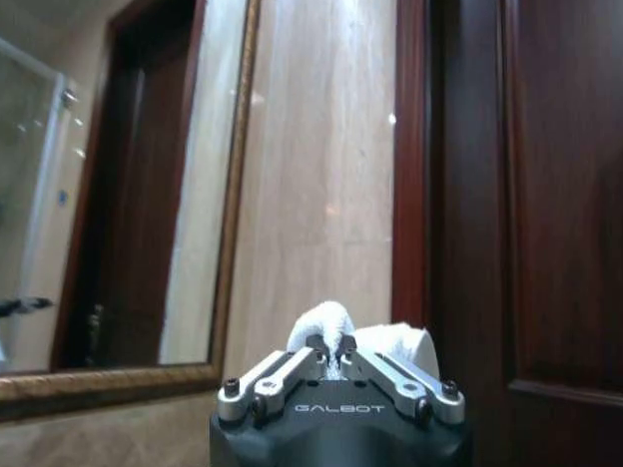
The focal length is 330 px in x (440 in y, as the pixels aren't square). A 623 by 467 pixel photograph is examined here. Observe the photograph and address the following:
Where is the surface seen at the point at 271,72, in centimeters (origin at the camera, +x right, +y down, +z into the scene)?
(-11.7, -34.8, 93.7)

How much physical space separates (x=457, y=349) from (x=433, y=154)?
289mm

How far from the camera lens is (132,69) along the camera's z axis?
1.437 m

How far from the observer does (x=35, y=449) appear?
1.431ft

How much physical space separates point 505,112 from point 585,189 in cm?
17.6

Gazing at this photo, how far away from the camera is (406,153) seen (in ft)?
2.116

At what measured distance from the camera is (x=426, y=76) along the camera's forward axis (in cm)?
66.4

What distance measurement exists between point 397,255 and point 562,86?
0.390m

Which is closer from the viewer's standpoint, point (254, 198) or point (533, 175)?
point (533, 175)

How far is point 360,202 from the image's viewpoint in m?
0.703

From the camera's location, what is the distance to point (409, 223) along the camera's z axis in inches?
24.06

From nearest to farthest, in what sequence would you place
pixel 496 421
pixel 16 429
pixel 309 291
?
pixel 16 429
pixel 496 421
pixel 309 291

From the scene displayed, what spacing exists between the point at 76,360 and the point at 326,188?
0.968 m

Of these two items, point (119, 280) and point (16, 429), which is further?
point (119, 280)

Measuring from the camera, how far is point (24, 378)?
425 mm

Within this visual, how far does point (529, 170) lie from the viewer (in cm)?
60.7

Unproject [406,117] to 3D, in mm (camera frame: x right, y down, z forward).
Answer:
(195, -178, 664)
